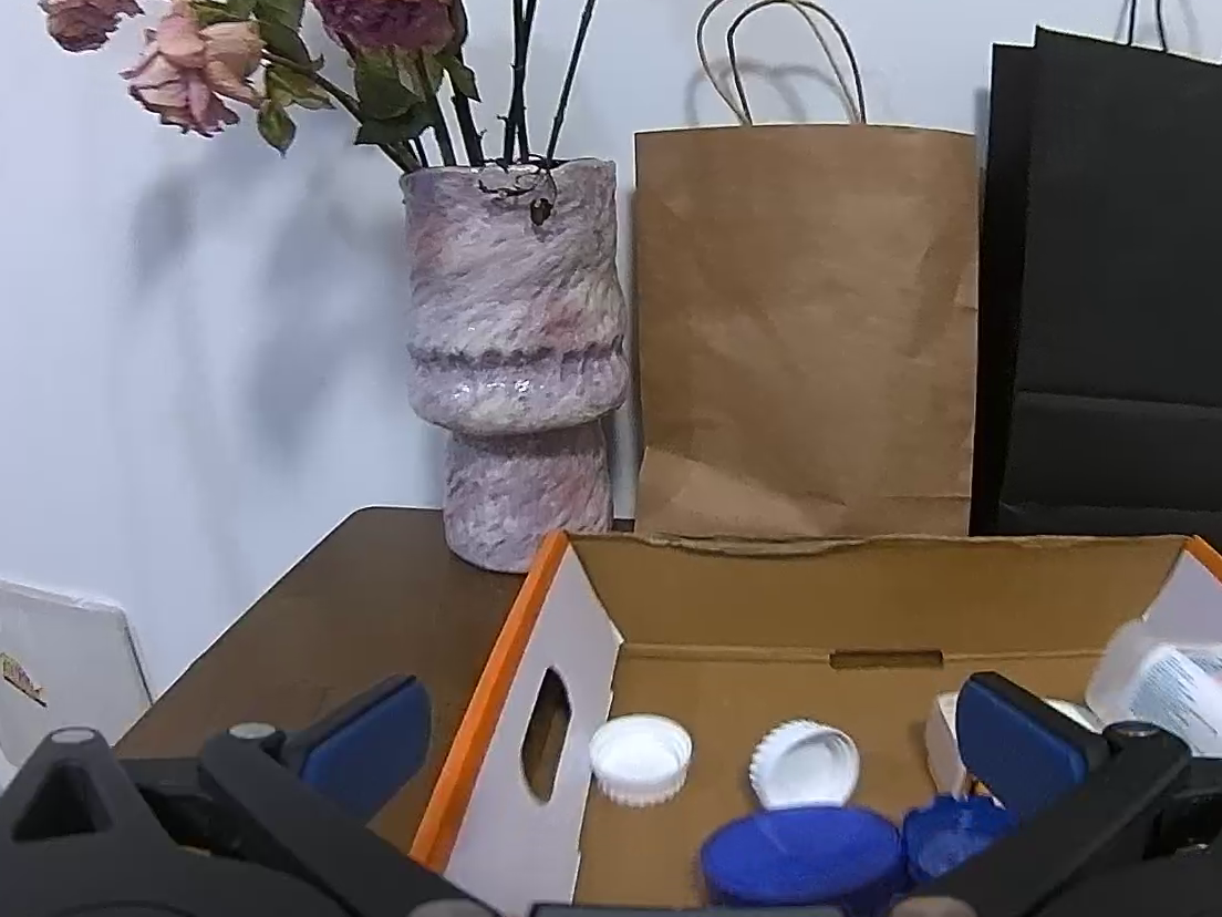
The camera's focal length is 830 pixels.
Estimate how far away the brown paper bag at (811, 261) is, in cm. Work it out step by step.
Actual size ≈ 20.6 cm
Edges: (635, 261), (975, 261)
Size in pixels = 975 - 635 = 340 px
Depth = focal length · actual size / size in pixels = 830 · 20.6 / 340 = 50.3 cm
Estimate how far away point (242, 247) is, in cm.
56.2
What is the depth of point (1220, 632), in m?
0.334
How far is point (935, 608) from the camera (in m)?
0.399
